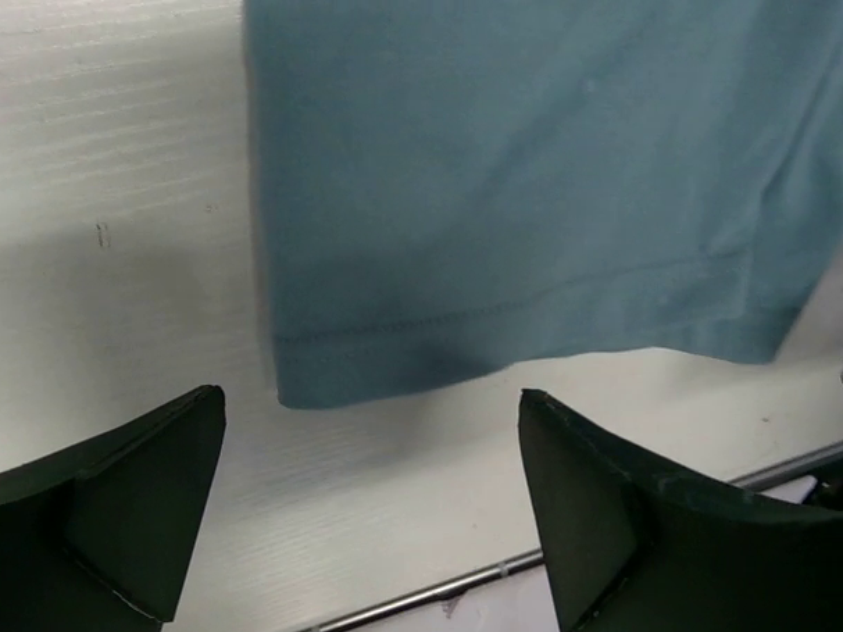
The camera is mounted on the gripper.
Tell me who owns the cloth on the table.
I can't tell who owns the cloth from a photo.

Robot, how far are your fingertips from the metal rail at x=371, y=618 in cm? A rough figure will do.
16 cm.

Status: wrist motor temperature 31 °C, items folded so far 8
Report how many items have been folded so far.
8 items have been folded so far.

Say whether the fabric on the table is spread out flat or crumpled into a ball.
Spread out mostly flat

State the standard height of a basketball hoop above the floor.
10 feet (about 3.05 metres)

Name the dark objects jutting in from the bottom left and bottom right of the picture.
The gripper's fingers

